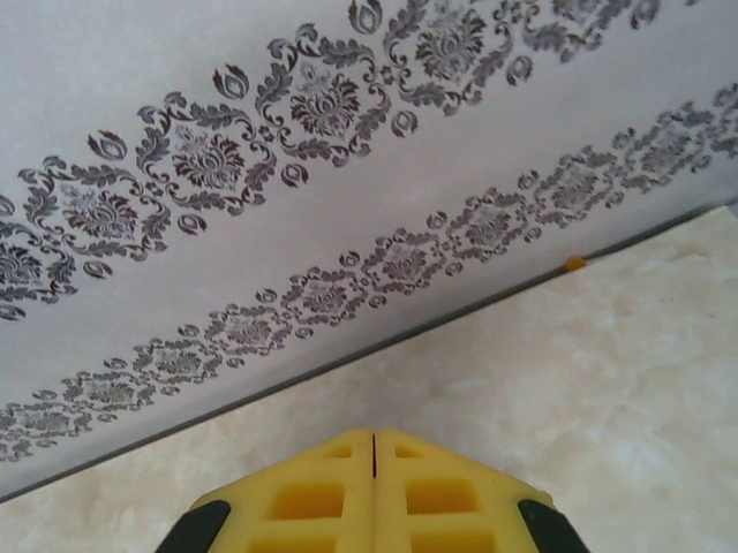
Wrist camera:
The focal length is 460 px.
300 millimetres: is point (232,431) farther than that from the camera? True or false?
true
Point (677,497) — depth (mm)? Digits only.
251
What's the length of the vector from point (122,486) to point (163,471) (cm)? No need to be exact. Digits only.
4
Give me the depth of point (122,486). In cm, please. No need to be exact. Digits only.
37
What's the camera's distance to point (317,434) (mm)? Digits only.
339
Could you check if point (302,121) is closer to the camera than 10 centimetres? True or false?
false
